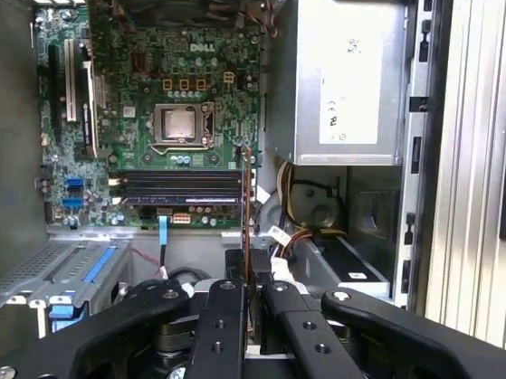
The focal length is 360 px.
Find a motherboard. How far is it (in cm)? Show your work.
Location: (150, 109)
Endpoints: (40, 111), (260, 111)
Size in pixels = 260 - 40 = 220 px
True size ~ 24.5 cm
Distance = focal length * true size / size in pixels = 360 * 24.5 / 220 = 40.1 cm
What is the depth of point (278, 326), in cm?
9.7
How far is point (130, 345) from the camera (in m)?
0.097
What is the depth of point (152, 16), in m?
0.309
